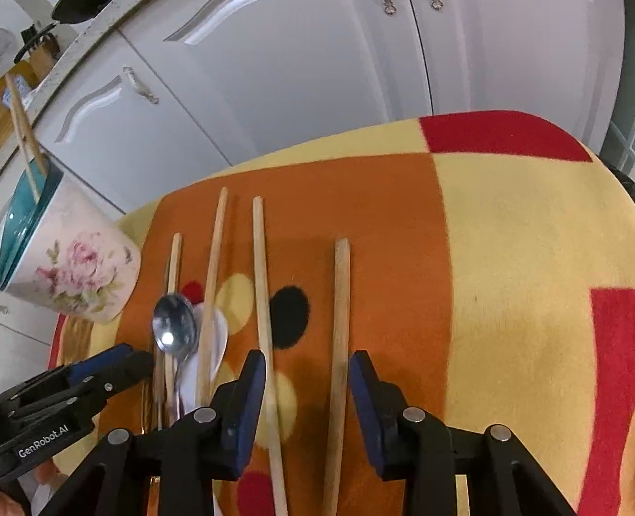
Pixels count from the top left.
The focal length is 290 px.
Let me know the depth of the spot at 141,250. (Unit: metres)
It's 0.250 m away.
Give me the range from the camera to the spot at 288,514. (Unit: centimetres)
Somewhere near 10.3 cm.
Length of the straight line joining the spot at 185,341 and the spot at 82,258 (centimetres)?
Around 11.4 cm.
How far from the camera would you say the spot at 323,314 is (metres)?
Somewhere near 0.153 m.
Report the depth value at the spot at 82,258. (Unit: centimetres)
The spot at 82,258 sits about 17.3 cm away.
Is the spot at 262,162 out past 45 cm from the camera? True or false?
False.
